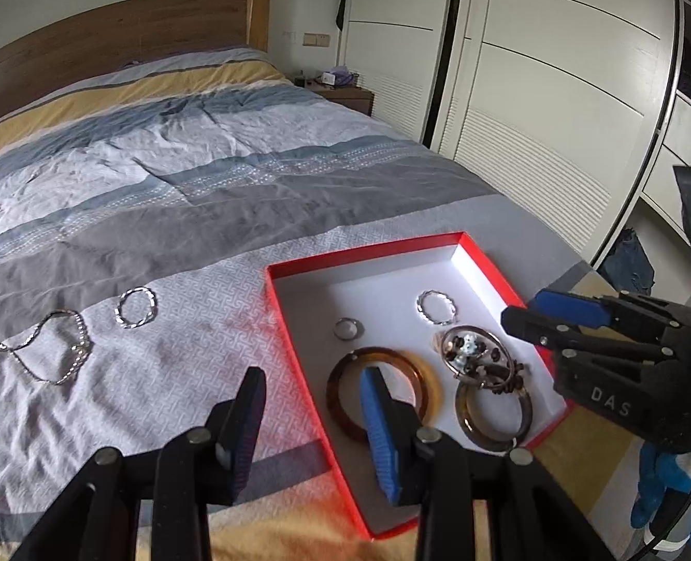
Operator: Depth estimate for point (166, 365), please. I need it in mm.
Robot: I'd estimate 202 mm.
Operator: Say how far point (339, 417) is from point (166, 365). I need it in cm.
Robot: About 13.2 cm.
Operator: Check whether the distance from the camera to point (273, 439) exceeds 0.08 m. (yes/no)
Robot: yes
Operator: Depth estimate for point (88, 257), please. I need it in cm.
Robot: Close to 26.6 cm.
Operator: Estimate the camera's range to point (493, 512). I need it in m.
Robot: The depth is 0.058 m.
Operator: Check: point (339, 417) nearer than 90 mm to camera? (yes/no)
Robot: no
